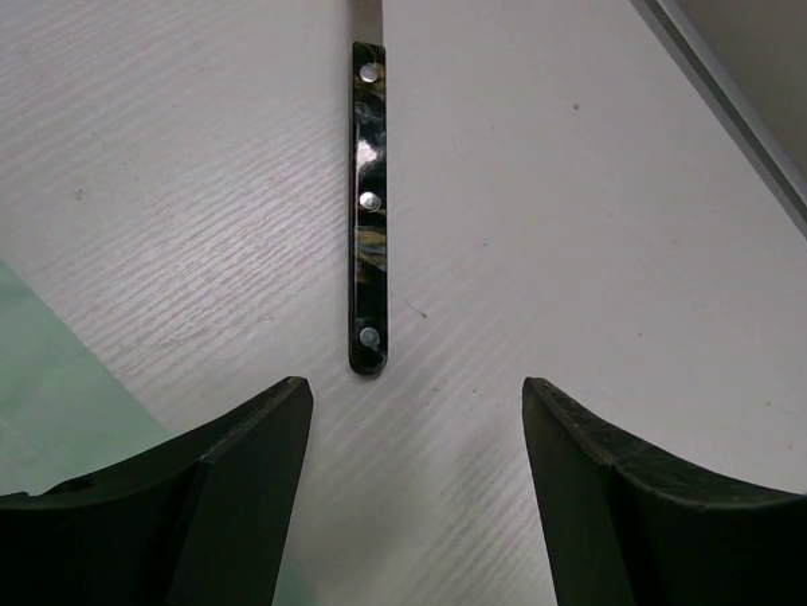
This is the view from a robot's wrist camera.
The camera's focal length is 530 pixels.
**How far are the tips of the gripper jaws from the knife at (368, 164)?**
Approximately 76mm.

